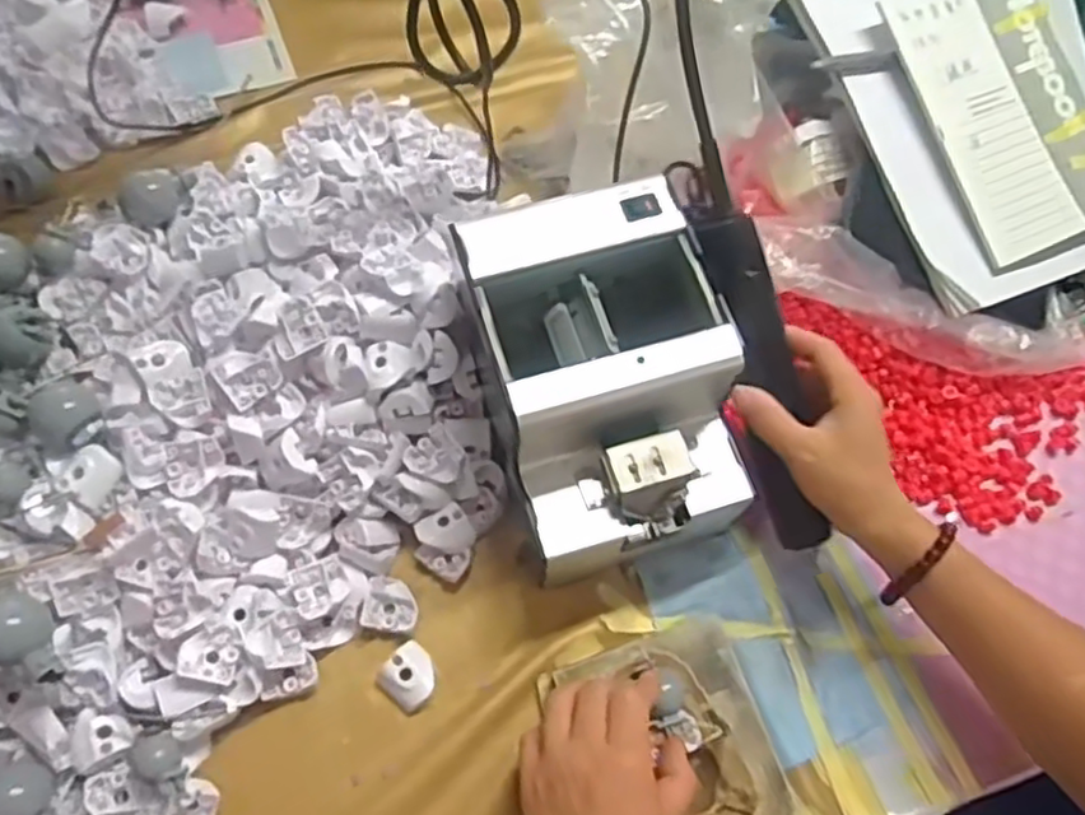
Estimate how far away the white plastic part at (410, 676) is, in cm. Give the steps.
Edges: (429, 654), (387, 696)
True size across the line of sight ≈ 3.4 cm
Size in the image = √((429 − 387)² + (696 − 654)²) = 59 px
Focal length ≈ 820 px
Distance = focal length × true size ÷ size in the image = 820 × 3.4 ÷ 59 = 47.3 cm
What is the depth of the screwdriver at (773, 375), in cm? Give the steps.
Edges: (730, 216), (799, 549)
True size across the line of sight ≈ 19.4 cm
Size in the image = √((799 − 730)² + (549 − 216)²) = 340 px
Distance = focal length × true size ÷ size in the image = 820 × 19.4 ÷ 340 = 46.8 cm
